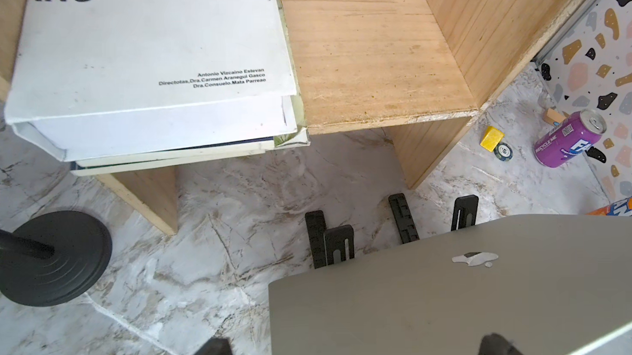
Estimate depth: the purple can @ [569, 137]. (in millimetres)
approximately 532 millimetres
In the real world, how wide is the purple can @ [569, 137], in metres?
approximately 0.063 metres
